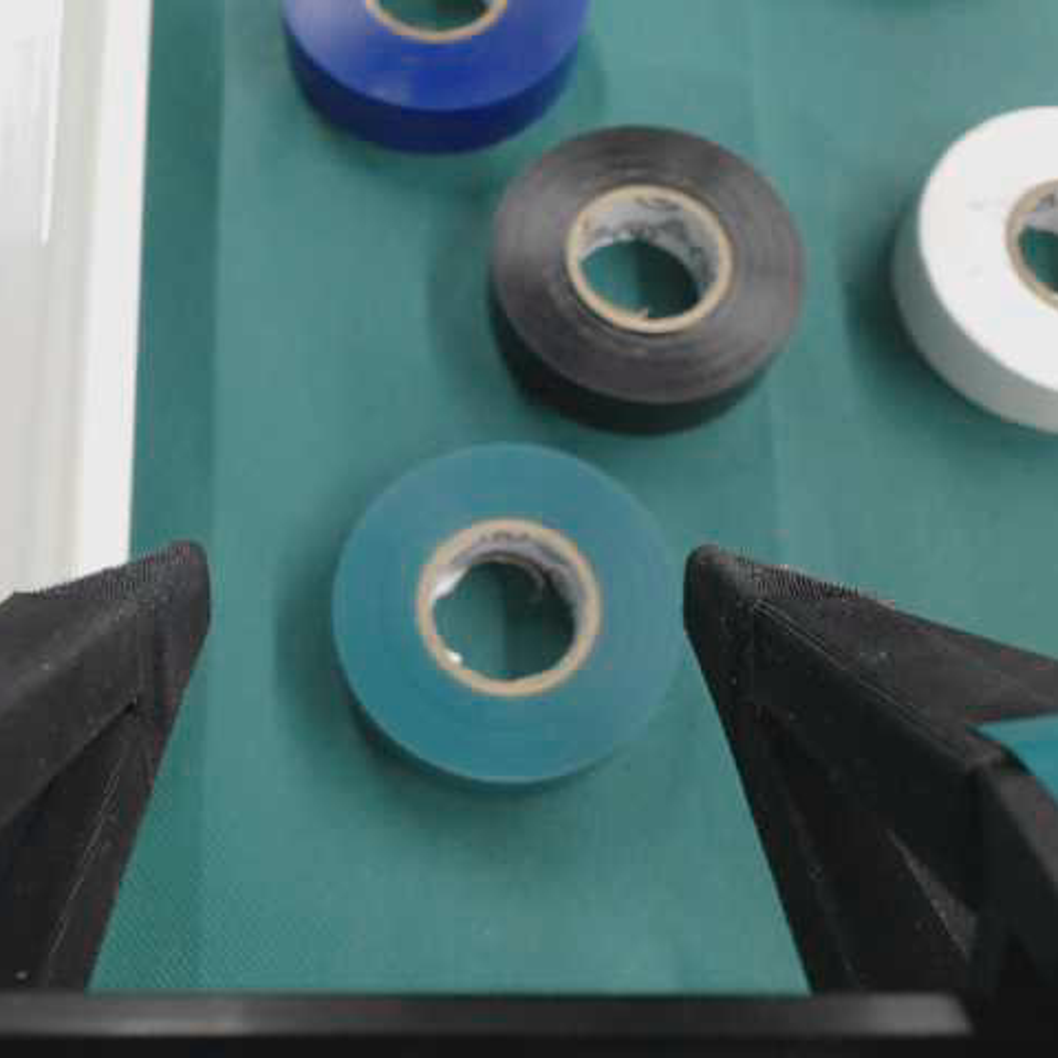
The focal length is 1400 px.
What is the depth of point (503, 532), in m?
0.291
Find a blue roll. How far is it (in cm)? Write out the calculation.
Location: (404, 87)
Endpoints: (296, 76), (567, 76)
Span in pixels = 567 - 296 = 271 px
True span ~ 6.5 cm
Distance from the camera = focal length * true span / span in pixels = 1400 * 6.5 / 271 = 33.6 cm
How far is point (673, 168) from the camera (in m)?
0.320
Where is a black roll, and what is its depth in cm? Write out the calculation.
Location: (616, 369)
Endpoints: (492, 279), (803, 279)
Span in pixels = 803 - 492 = 311 px
True span ~ 6.9 cm
Distance from the camera = focal length * true span / span in pixels = 1400 * 6.9 / 311 = 31.1 cm
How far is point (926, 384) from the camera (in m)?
0.324
